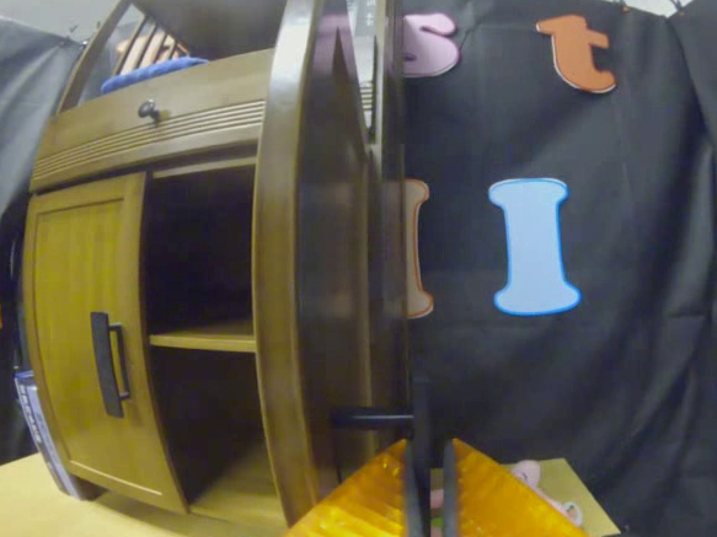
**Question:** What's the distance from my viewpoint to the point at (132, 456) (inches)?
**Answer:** Depth: 17.0 inches.

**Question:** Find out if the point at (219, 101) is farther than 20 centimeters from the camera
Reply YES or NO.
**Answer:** YES

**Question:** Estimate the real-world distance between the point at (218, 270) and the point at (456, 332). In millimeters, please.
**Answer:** Straight line: 492 millimeters.

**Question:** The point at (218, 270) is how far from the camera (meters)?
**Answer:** Somewhere near 0.762 meters.

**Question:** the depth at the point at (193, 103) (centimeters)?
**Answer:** The camera is 41.4 centimeters from the point at (193, 103).

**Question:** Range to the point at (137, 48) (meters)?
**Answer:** The depth is 0.676 meters.

